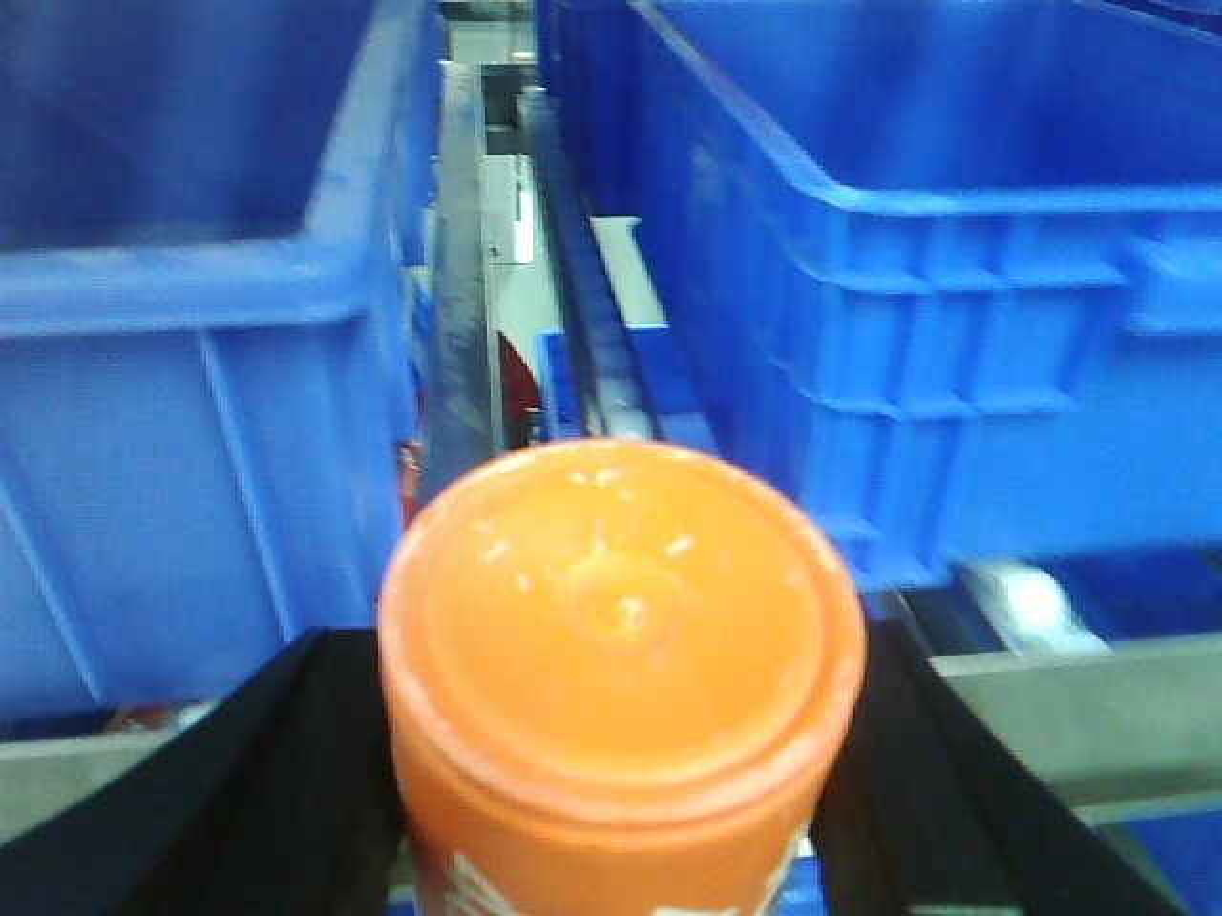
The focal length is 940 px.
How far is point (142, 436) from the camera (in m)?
0.246
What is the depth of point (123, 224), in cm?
63.1
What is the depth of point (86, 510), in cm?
25.9
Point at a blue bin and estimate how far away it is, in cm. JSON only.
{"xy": [210, 157], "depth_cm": 61.7}
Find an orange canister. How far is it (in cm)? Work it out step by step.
Location: (621, 634)
Edges: (382, 677), (860, 677)
Apparent size = 860 - 382 = 478 px
Real size ≈ 4.2 cm
Distance = focal length · real size / apparent size = 940 · 4.2 / 478 = 8.3 cm
